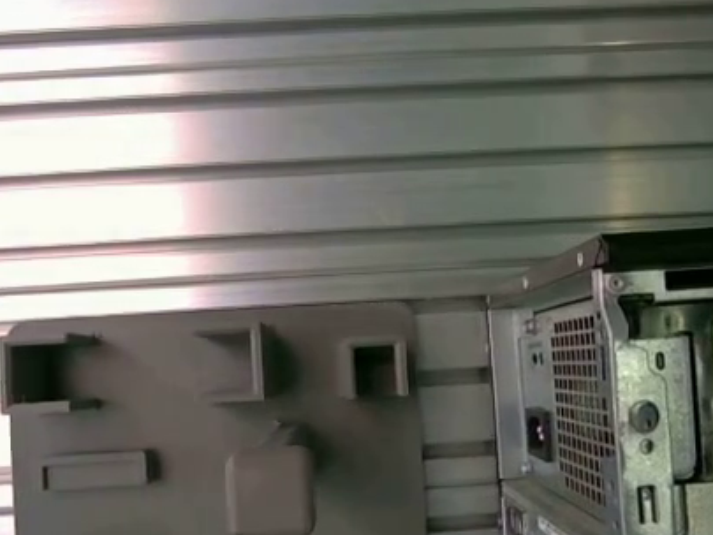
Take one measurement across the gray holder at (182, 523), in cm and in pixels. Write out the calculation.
Physical span ≈ 21.8 cm
Edges: (14, 522), (423, 492)
Span in the image = √((423 − 14)² + (522 − 492)²) = 410 px
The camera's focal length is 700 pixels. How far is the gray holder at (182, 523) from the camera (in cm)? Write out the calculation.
Distance = focal length × physical span ÷ span in the image = 700 × 21.8 ÷ 410 = 37.2 cm
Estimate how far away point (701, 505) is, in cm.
22.3
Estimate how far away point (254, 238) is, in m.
0.383
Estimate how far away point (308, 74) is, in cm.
38.5
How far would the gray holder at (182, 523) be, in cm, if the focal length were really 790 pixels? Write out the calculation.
Distance = focal length × physical span ÷ span in the image = 790 × 21.8 ÷ 410 = 42.0 cm
